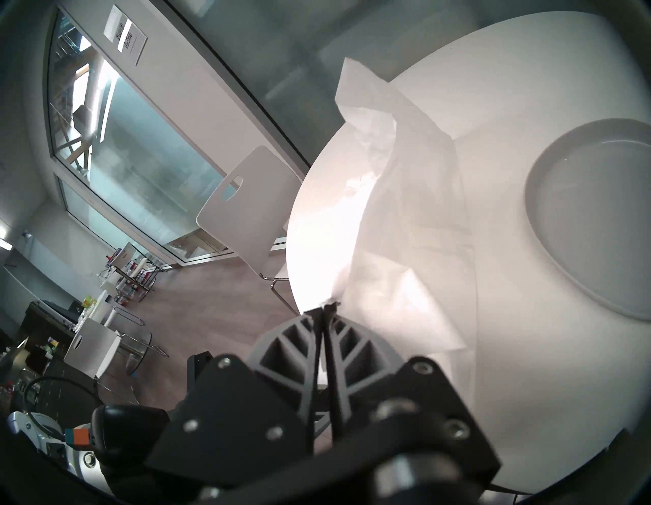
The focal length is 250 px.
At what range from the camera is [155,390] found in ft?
6.299

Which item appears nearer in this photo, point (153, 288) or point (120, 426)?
point (120, 426)

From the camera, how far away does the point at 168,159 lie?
5.734ft

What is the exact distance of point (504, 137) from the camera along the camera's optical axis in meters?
0.242

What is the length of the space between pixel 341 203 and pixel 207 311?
2276 mm

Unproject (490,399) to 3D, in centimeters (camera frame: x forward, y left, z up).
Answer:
(12.4, -9.7, -8.9)

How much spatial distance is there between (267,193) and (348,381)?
3.274ft

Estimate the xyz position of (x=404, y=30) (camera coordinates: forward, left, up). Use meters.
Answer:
(0.681, -0.261, 0.688)

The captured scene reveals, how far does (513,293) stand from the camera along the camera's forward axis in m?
0.152

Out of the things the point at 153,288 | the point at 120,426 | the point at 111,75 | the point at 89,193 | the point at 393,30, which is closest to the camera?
the point at 120,426

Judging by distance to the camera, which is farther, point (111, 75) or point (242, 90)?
point (111, 75)

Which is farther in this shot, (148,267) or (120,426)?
(148,267)

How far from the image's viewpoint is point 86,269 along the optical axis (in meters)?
3.858

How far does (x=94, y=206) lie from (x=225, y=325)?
2.858 m

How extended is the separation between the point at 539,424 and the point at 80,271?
19.137ft

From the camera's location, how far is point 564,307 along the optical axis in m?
0.124

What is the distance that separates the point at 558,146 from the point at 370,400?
251mm

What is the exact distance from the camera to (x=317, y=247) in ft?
1.106

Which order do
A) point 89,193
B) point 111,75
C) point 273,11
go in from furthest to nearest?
point 89,193 → point 111,75 → point 273,11

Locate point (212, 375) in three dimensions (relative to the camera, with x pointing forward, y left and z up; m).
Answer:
(0.069, 0.033, -0.038)

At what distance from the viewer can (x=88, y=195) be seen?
283.4 cm

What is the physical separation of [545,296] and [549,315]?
14 millimetres

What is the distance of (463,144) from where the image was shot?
279 mm
